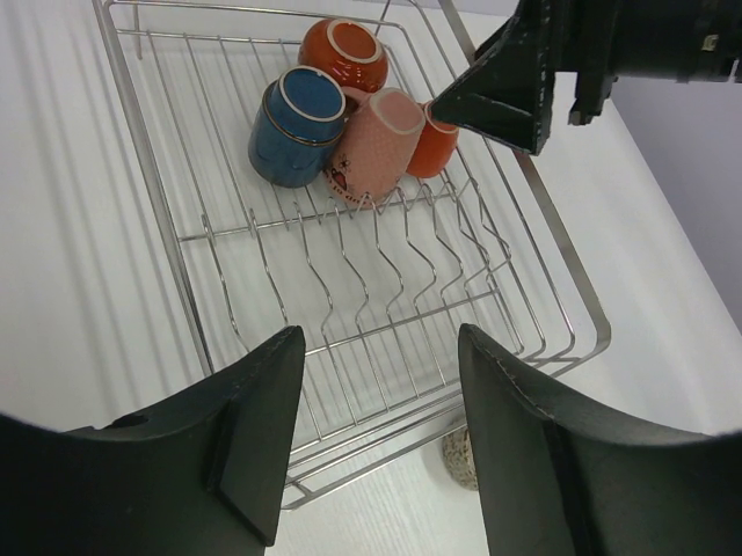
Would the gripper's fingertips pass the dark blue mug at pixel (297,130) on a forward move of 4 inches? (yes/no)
no
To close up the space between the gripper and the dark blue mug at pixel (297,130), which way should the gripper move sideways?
left
